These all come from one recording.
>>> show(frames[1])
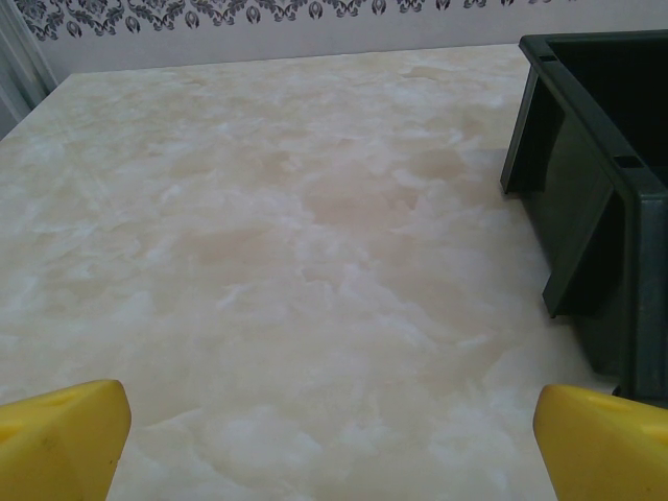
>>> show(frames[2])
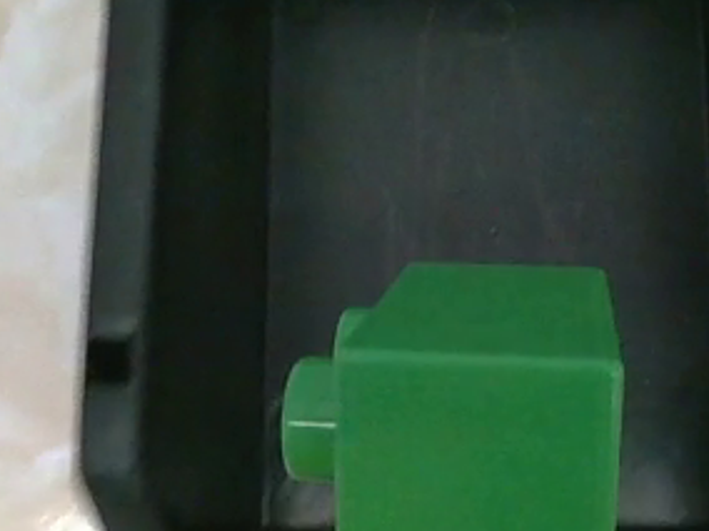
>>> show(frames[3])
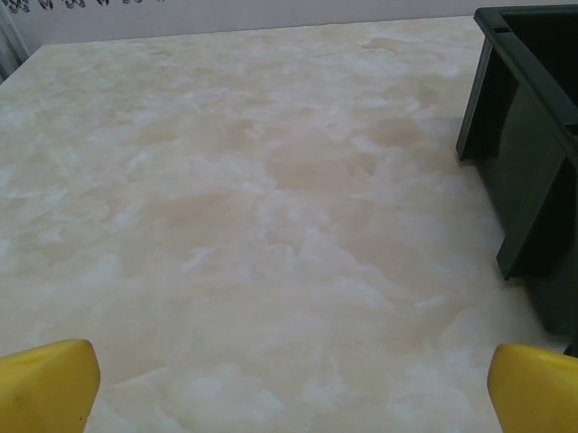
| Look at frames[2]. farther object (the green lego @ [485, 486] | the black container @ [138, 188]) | black container |
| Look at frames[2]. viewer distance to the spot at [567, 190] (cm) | 21.2 |
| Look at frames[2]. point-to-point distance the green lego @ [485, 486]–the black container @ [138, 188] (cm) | 9.1 |
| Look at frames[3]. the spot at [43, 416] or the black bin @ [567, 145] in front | spot at [43, 416] |
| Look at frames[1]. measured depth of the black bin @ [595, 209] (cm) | 14.6 |
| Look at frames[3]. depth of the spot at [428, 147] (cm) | 26.0 |
